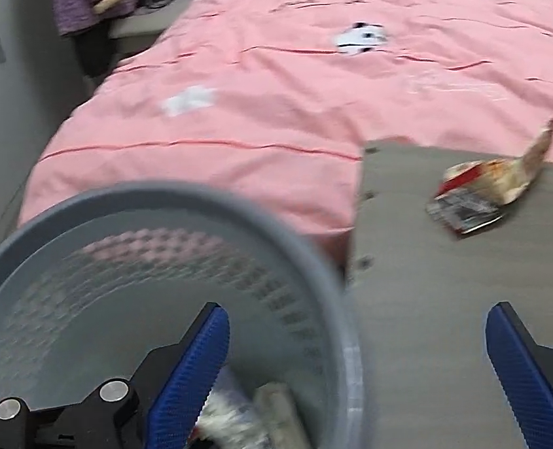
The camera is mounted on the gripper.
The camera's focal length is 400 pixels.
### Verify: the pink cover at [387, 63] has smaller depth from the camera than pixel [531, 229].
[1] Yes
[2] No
[2]

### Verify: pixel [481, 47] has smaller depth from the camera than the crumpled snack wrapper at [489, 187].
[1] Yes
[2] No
[2]

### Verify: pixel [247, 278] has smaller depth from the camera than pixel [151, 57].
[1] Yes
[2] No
[1]

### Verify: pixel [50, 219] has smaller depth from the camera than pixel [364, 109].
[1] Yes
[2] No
[1]

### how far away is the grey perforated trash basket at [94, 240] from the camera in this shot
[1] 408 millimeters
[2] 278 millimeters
[2]

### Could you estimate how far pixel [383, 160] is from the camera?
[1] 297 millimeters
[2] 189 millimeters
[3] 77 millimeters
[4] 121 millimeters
[1]

